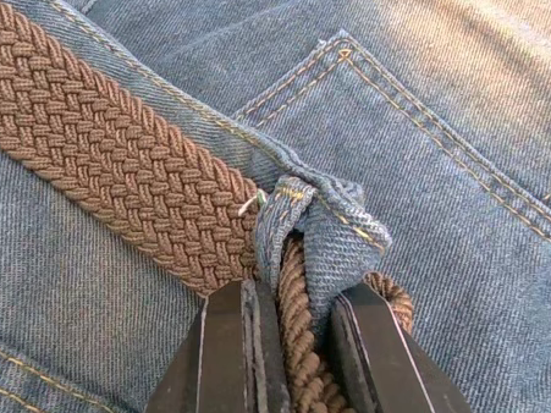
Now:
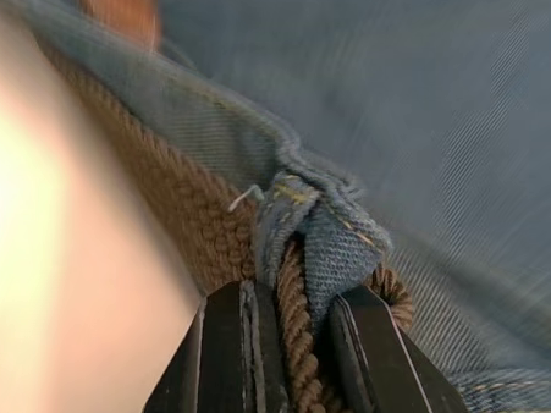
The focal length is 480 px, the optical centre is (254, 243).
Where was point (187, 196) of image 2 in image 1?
moved
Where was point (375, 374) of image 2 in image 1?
on the gripper
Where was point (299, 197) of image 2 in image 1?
moved
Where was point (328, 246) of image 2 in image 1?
moved
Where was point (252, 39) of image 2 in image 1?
out of view
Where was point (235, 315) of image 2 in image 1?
on the gripper
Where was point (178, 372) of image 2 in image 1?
on the gripper
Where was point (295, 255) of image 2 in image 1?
moved
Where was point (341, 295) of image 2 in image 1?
on the gripper
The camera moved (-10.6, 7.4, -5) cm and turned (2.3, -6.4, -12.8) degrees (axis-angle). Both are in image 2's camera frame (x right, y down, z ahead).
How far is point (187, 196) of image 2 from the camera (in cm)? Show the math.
In image 1: it moved, so can't triangulate
Estimated depth ≈ 11.0 cm
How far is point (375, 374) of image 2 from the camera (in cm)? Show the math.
In image 1: it moves with the camera, so can't triangulate
Estimated depth ≈ 6.3 cm
